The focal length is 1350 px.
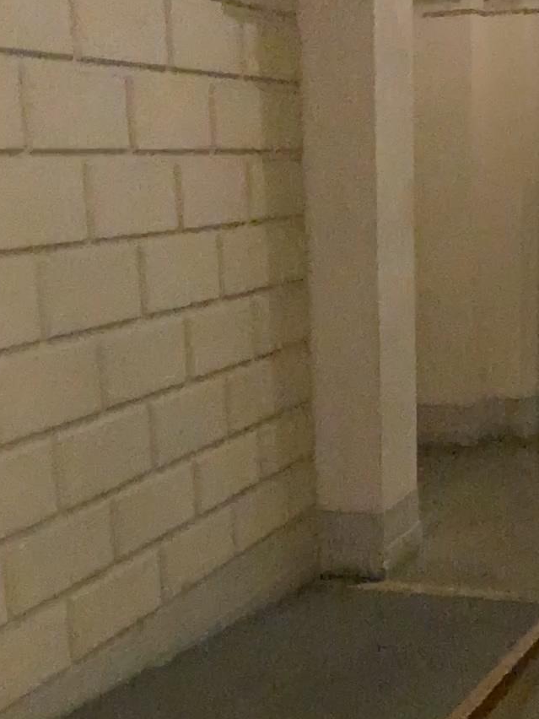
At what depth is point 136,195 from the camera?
15.7 feet

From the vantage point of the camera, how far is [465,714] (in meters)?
4.19

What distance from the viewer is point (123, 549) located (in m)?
4.72

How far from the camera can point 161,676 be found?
15.6ft

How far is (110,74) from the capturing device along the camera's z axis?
183 inches

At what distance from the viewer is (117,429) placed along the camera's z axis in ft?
15.3
